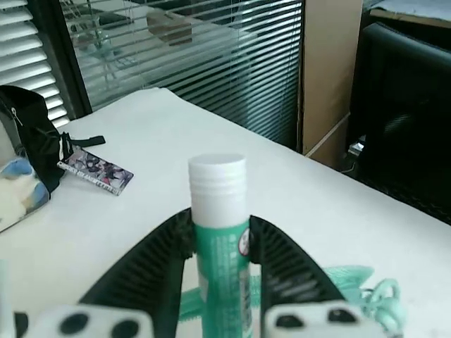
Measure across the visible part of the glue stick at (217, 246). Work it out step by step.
Actual size ≈ 2.0 cm
Endpoints: (196, 248), (248, 244)
Size in pixels = √((248 − 196)² + (248 − 244)²) = 52 px
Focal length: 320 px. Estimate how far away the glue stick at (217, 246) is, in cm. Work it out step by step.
Depth = focal length × actual size ÷ size in pixels = 320 × 2.0 ÷ 52 = 12.3 cm
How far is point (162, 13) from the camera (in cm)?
69.9
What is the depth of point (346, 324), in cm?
7.4
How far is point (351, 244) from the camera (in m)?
0.406
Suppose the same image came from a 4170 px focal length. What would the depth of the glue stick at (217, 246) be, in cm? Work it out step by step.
Depth = focal length × actual size ÷ size in pixels = 4170 × 2.0 ÷ 52 = 160.4 cm
